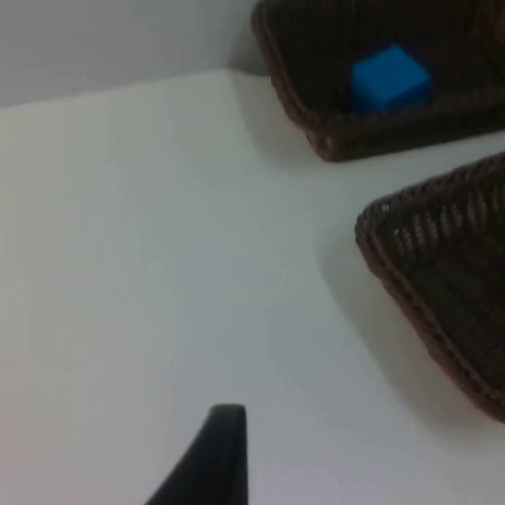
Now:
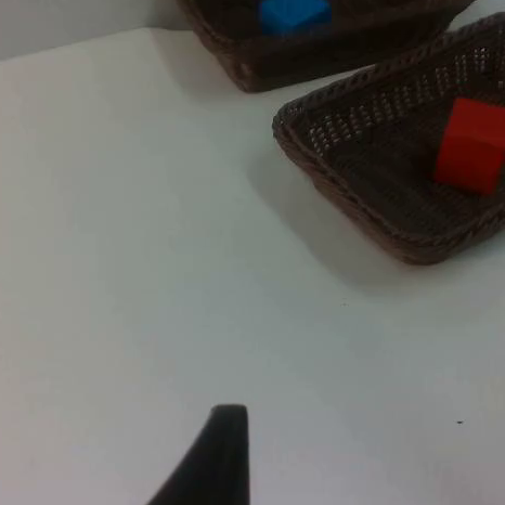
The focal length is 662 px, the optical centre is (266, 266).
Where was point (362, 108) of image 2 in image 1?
[455, 208]
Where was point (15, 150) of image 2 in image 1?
[80, 208]
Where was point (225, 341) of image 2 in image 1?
[283, 475]
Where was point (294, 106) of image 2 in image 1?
[381, 204]
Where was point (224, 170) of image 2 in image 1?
[296, 256]
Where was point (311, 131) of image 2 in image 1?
[396, 232]
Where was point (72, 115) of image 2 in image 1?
[141, 171]
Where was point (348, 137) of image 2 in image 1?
[435, 237]
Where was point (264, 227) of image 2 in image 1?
[335, 333]
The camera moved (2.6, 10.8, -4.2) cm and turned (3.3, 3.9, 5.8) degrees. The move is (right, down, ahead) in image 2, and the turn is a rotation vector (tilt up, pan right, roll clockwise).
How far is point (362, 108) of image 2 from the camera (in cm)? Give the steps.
In image 1: (455, 208)
Lens distortion: small
Without the rotation = (455, 208) rotated by (-3.3, -3.9, -5.8) degrees = (402, 231)
Disparity in y = 231 - 108 = 123 px
Pixels from centre = 231 - 266 = -35 px
Depth = (focal length · move down - pixels from centre · move ahead) / disparity = (662 · 10.8 - (-35) · (-4.2)) / 123 = (7149.6 - 147) / 123 = 7002.6 / 123 = 56.9 cm
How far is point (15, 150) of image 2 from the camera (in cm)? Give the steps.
In image 1: (80, 208)
Lens distortion: small
Without the rotation = (80, 208) rotated by (-3.3, -3.9, -5.8) degrees = (28, 267)
Disparity in y = 267 - 150 = 117 px
Pixels from centre = 267 - 266 = 1 px
Depth = (focal length · move down - pixels from centre · move ahead) / disparity = (662 · 10.8 - 1 · (-4.2)) / 117 = (7149.6 - (-4.2)) / 117 = 7153.8 / 117 = 61.1 cm
